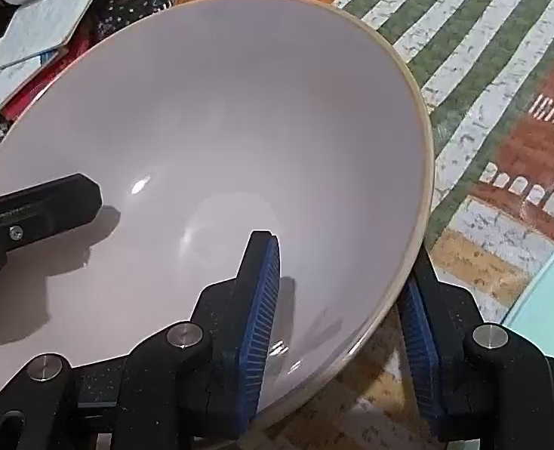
**Are the camera and the large pale pink bowl at [210, 164] separated by more than 9.8 centimetres? (Y/N)
If it isn't there, say 'None'.**
Y

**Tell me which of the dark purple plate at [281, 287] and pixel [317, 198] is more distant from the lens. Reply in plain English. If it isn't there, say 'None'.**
None

